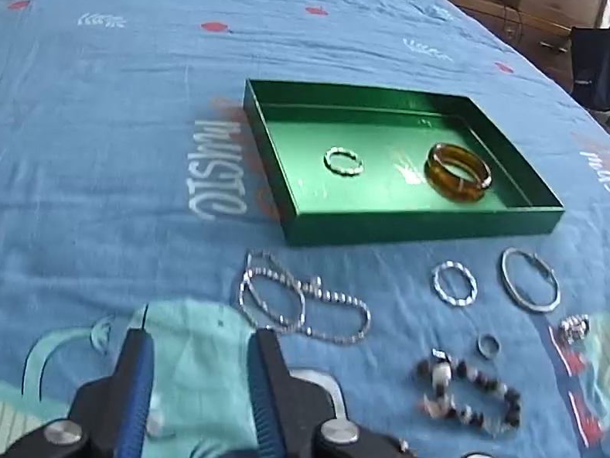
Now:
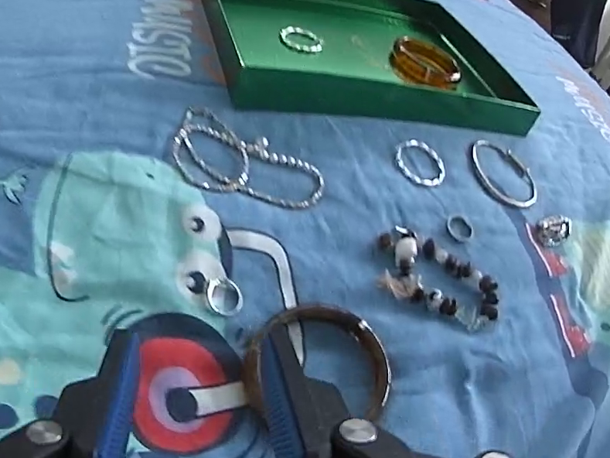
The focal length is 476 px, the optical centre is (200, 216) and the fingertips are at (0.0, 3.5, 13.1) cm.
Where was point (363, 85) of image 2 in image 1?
[404, 214]
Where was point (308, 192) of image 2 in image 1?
[358, 327]
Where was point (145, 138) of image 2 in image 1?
[212, 284]
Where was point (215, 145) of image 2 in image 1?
[274, 287]
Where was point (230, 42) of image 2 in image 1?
[280, 177]
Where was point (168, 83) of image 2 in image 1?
[227, 224]
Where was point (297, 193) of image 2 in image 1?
[347, 329]
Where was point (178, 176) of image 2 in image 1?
[244, 321]
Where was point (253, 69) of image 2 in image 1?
[307, 214]
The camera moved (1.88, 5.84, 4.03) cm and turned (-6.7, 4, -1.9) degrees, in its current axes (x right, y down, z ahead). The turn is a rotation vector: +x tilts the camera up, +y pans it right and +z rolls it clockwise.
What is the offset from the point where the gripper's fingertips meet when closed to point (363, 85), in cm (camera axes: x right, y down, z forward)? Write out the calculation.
In image 1: (404, 214)
Lens distortion: too large to triangulate
Depth ≈ 32.0 cm
Right of the camera ≈ 11.7 cm
Down from the camera ≈ -9.4 cm
From the fingertips = (right, down, depth) − fingertips = (11.7, -9.4, 32.0) − (0.0, 3.5, 13.1) = (11.7, -12.9, 18.9) cm
If I closed now, would that point be between the fingertips? no
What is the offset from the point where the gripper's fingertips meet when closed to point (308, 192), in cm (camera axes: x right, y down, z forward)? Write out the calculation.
In image 1: (358, 327)
Lens distortion: too large to triangulate
Depth ≈ 29.1 cm
Right of the camera = (x − centre x) × depth ÷ focal length = (308 − 200) × 29.1 ÷ 476 = 6.6 cm
Down from the camera = (y − centre y) × depth ÷ focal length = (192 − 216) × 29.1 ÷ 476 = -1.5 cm
From the fingertips = (right, down, depth) − fingertips = (6.6, -1.5, 29.1) − (0.0, 3.5, 13.1) = (6.6, -5.0, 16.0) cm
If I closed now, would that point be between the fingertips? no
